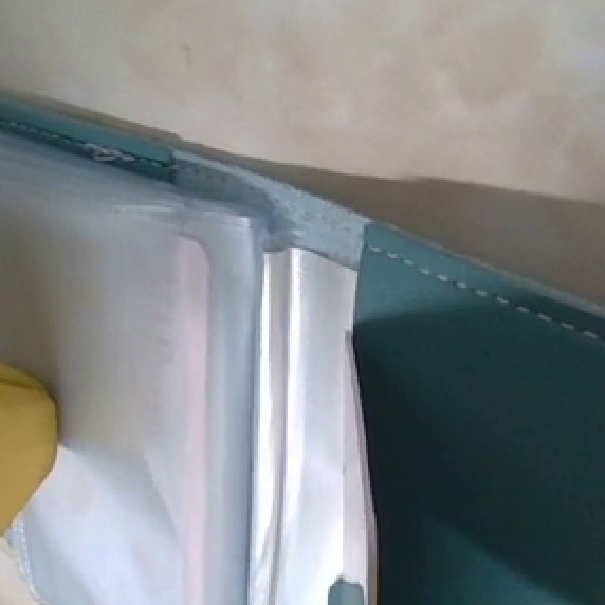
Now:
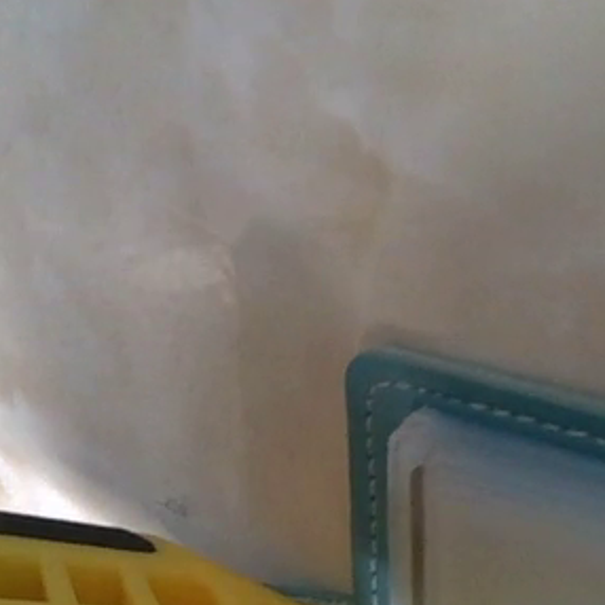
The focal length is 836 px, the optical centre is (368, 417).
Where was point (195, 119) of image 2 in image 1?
out of view
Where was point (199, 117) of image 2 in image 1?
out of view
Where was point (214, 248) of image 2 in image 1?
out of view
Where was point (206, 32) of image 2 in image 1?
out of view
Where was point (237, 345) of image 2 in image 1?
out of view
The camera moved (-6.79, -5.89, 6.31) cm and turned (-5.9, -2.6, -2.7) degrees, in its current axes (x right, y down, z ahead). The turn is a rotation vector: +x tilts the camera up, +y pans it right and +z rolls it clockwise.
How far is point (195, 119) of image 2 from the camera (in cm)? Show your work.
Same point in image 1: out of view, so can't triangulate
Depth ≈ 10.5 cm
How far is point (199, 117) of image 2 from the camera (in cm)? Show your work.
Same point in image 1: out of view, so can't triangulate
Depth ≈ 10.5 cm
